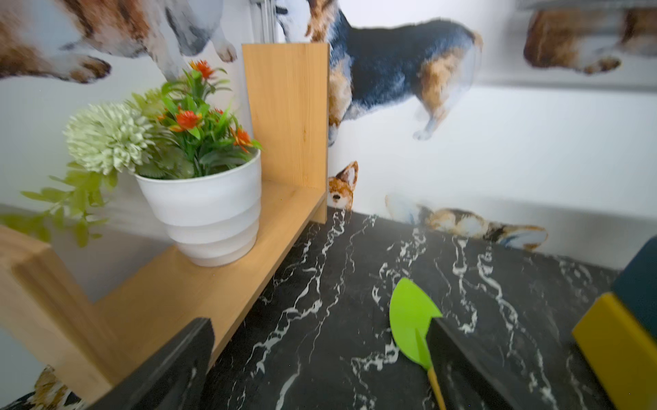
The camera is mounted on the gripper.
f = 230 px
Operator: The green trowel at (413, 320) sits on which side of the fingers, left or right?
Robot: right
Operator: Along the line the hand is pointing, how far ahead of the fingertips does the green trowel at (413, 320) lie (millimeters)?
Robot: 133
